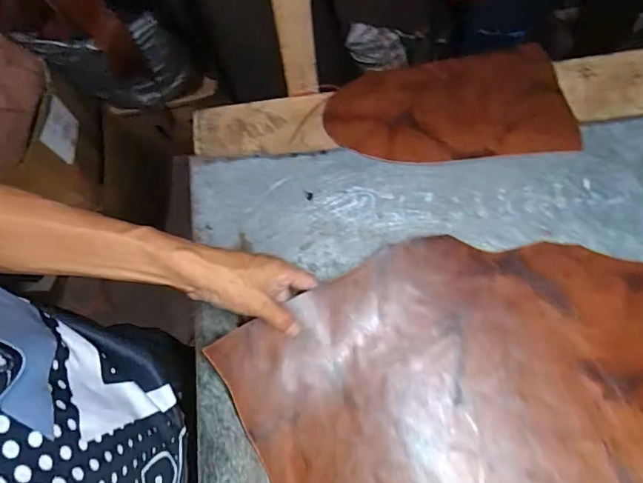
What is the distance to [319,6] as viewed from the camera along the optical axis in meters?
1.393

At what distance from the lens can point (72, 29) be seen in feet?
3.629

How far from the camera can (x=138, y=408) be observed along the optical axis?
1.188ft

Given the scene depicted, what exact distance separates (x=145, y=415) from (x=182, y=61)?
44.41 inches

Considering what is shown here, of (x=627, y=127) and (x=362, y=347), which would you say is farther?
(x=627, y=127)

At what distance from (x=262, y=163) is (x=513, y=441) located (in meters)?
0.391

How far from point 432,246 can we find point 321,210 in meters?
0.130

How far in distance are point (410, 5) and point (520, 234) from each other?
108.3 centimetres

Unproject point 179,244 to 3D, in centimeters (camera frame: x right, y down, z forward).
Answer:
(-12.2, 0.3, 38.1)

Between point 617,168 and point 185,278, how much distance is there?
49.3 centimetres

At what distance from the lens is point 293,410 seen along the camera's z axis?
433 mm

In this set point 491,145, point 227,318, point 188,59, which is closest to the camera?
point 227,318

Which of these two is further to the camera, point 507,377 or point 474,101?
point 474,101

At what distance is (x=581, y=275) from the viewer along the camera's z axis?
467mm

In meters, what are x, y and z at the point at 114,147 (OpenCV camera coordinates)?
(-0.692, -0.313, 1.476)

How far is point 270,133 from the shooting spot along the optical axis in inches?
21.14

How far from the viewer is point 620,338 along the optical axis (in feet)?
1.461

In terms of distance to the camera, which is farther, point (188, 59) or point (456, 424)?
point (188, 59)

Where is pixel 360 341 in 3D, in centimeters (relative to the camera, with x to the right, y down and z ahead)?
(4.0, 10.2, 45.0)

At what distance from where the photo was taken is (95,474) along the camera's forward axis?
27.7 cm

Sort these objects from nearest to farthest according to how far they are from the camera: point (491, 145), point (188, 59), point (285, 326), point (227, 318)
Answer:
point (285, 326) → point (227, 318) → point (491, 145) → point (188, 59)

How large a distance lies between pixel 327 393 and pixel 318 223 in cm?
18.4

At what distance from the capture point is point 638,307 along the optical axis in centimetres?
45.4
